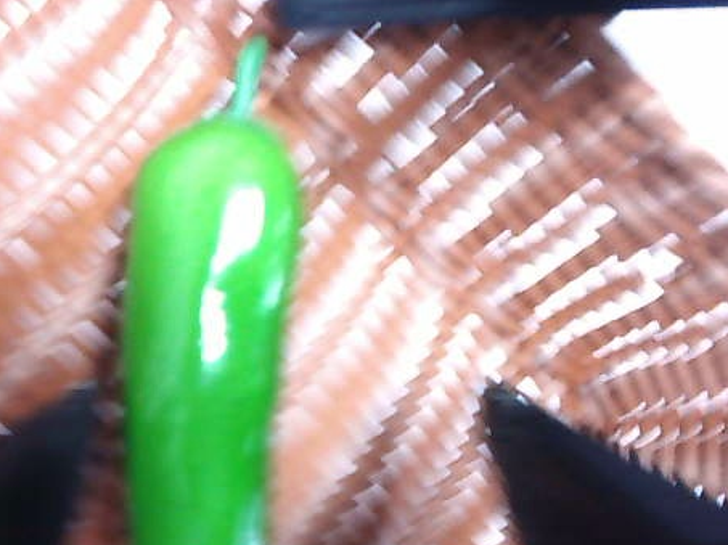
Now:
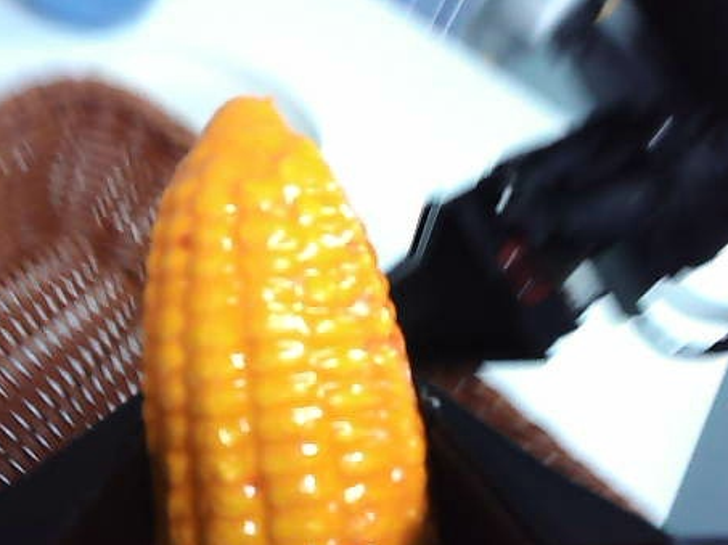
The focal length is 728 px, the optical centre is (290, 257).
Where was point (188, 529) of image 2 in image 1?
moved
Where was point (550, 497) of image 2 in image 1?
on the gripper
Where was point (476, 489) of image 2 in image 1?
on the gripper
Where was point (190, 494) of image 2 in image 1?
moved
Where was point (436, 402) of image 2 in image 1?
on the gripper
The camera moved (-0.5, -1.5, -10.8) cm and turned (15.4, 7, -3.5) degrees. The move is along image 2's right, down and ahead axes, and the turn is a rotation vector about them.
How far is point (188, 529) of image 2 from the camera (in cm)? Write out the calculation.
Match in image 1: it moved, so can't triangulate
Depth ~ 9.4 cm
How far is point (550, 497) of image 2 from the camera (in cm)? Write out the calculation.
Match in image 1: it moves with the camera, so can't triangulate
Depth ~ 8.8 cm
